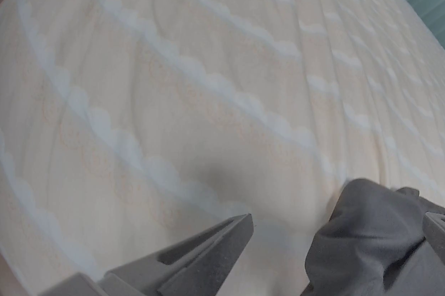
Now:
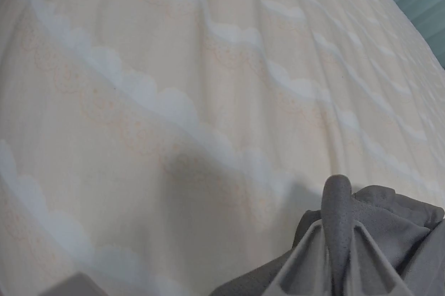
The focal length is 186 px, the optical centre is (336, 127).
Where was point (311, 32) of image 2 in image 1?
[364, 75]
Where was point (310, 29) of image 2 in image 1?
[363, 72]
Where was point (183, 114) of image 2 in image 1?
[305, 141]
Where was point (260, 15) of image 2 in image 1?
[333, 66]
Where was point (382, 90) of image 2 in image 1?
[411, 116]
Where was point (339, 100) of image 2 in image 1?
[383, 128]
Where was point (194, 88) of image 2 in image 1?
[308, 124]
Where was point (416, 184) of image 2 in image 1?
[432, 190]
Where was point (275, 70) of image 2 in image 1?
[347, 110]
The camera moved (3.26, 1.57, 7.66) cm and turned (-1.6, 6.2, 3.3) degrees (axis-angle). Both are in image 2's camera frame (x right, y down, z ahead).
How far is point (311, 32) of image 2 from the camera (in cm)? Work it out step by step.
In image 1: (364, 75)
Lens distortion: too large to triangulate
Depth ≈ 17.6 cm
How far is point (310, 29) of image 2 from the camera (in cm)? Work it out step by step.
In image 1: (363, 72)
Lens distortion: too large to triangulate
Depth ≈ 17.8 cm
